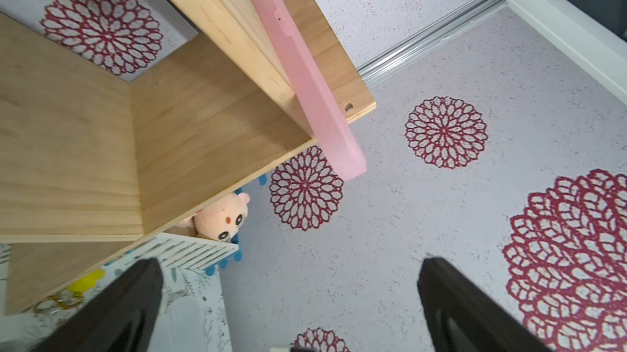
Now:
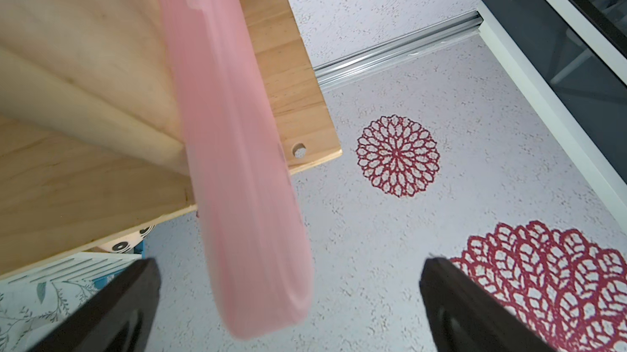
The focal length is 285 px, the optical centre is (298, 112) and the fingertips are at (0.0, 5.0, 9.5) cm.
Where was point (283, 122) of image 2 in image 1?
[336, 93]
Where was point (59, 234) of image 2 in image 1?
[217, 182]
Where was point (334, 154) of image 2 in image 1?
[371, 105]
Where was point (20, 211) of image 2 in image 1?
[193, 175]
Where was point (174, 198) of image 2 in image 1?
[279, 150]
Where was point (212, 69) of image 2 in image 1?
[301, 62]
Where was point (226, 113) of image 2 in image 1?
[312, 79]
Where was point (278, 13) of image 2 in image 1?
[321, 29]
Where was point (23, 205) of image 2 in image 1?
[194, 172]
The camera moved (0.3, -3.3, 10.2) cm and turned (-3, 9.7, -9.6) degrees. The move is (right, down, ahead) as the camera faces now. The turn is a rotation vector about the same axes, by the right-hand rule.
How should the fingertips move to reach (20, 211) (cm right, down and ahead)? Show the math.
In image 1: (193, 175)
Lens distortion: small
Without the rotation = (193, 175) rotated by (3, -9.7, 9.6) degrees = (127, 140)
Disparity in x = 127 - 20 = 107 px
Pixels from centre = 127 - 298 = -171 px
Depth = (focal length * move right - pixels from centre * move ahead) / disparity = (285 * 0.3 - (-171) * 10.2) / 107 = (85.5 - (-1744.2)) / 107 = 1829.7 / 107 = 17.1 cm
Right of the camera ≈ -16.7 cm
Down from the camera ≈ 5.6 cm
From the fingertips = (right, down, depth) - fingertips = (-16.7, 5.6, 17.1) - (0.0, 5.0, 9.5) = (-16.7, 0.6, 7.6) cm
If I closed now, would that point be between the fingertips? no
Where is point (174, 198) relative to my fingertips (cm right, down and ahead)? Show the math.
In image 1: (279, 150)
Lens distortion: small
Without the rotation = (279, 150) rotated by (3, -9.7, 9.6) degrees = (225, 128)
Disparity in y = 128 - 198 = -70 px
Pixels from centre = 128 - 112 = 16 px
Depth = (focal length * move down - pixels from centre * move ahead) / disparity = (285 * (-3.3) - 16 * 10.2) / (-70) = (-940.5 - 163.2) / (-70) = -1103.7 / (-70) = 15.8 cm
Right of the camera ≈ -6.8 cm
Down from the camera ≈ 4.4 cm
From the fingertips = (right, down, depth) - fingertips = (-6.8, 4.4, 15.8) - (0.0, 5.0, 9.5) = (-6.8, -0.6, 6.3) cm
If I closed now, would that point be between the fingertips? no
